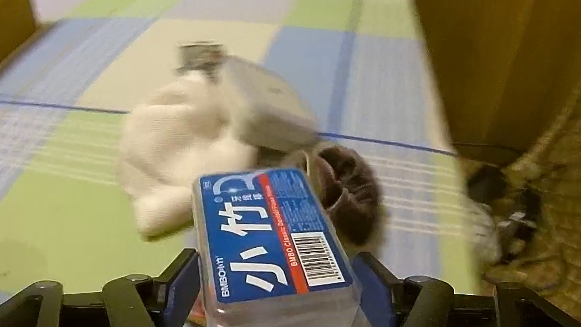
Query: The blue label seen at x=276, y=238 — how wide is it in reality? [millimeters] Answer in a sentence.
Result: The blue label seen at x=276, y=238 has a width of 40 millimeters.
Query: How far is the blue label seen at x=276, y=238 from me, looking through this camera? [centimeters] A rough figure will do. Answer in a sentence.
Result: Seen from the camera, the blue label seen at x=276, y=238 lies at a depth of 13 centimeters.
